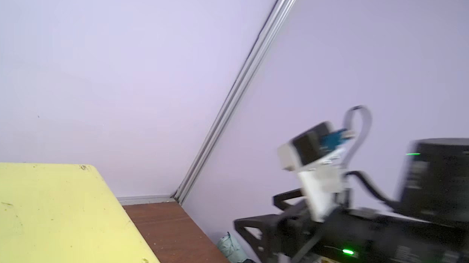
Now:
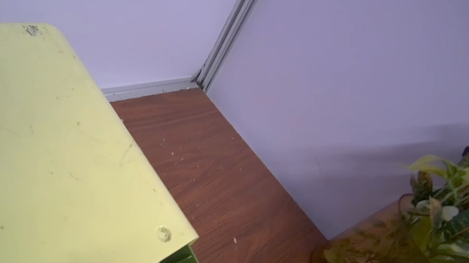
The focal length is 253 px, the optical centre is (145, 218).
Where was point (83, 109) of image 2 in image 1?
[106, 202]
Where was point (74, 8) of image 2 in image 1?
[94, 150]
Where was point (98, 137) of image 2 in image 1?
[113, 215]
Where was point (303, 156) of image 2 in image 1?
hidden
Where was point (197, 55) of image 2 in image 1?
[173, 179]
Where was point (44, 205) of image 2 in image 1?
[88, 240]
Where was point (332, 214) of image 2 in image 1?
out of view
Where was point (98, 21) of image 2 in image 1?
[107, 157]
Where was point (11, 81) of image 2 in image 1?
[74, 188]
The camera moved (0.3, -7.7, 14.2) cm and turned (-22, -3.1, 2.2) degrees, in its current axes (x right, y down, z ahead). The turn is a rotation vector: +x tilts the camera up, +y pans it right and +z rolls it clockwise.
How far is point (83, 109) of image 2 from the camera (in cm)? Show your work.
Match in image 1: (106, 202)
Lens distortion: small, but non-square pixels can throw off triangulation
Depth by eye ≈ 16.7 cm
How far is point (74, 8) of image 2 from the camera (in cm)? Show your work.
Match in image 1: (94, 150)
Lens distortion: small, but non-square pixels can throw off triangulation
Depth by eye ≈ 38.7 cm
